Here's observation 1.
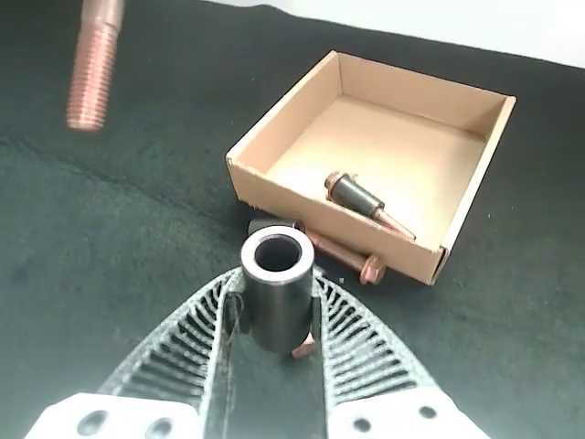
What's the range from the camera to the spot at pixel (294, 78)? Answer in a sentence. It's about 421mm away.
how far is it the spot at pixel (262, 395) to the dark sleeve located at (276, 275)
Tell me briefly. Straight line: 141mm.
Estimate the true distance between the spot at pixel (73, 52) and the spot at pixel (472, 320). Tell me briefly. roughly 505mm
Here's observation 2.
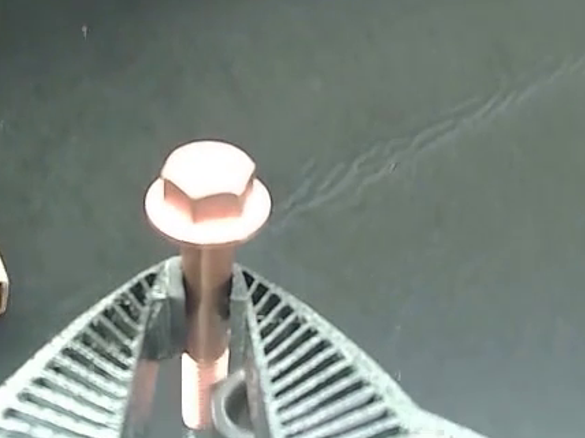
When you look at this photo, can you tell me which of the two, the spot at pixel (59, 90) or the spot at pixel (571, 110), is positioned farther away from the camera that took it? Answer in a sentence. The spot at pixel (571, 110) is further away.
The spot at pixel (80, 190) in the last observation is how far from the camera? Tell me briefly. Roughly 326mm from the viewpoint.
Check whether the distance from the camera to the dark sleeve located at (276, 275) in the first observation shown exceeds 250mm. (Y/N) N
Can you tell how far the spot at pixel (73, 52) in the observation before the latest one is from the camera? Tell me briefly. About 481mm from the camera.
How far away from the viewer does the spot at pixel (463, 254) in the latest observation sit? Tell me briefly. Somewhere near 377mm.
